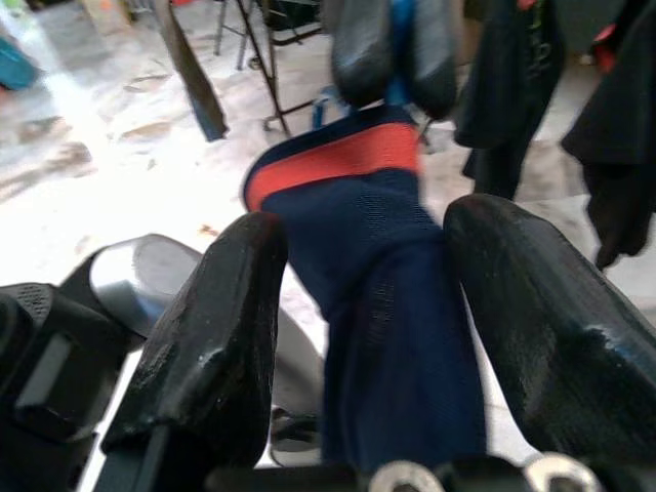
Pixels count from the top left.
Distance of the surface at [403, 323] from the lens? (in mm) about 95 mm
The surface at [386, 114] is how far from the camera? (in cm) about 12.0 cm
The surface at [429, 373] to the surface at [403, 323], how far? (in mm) about 13 mm
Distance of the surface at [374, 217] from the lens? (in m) about 0.111 m
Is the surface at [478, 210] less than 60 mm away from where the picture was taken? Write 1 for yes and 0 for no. 0
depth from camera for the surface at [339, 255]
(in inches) about 4.6 in
